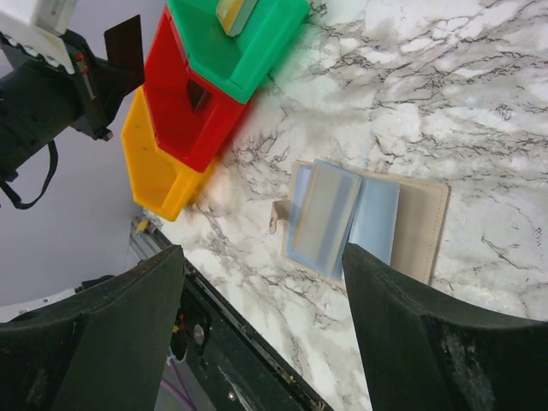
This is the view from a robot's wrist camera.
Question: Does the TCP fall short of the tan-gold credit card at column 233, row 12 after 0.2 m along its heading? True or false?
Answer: True

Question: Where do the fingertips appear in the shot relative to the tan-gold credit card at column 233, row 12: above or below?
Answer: Below

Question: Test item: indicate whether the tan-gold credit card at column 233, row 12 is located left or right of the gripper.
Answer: Left

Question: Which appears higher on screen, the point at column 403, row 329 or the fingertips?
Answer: The fingertips

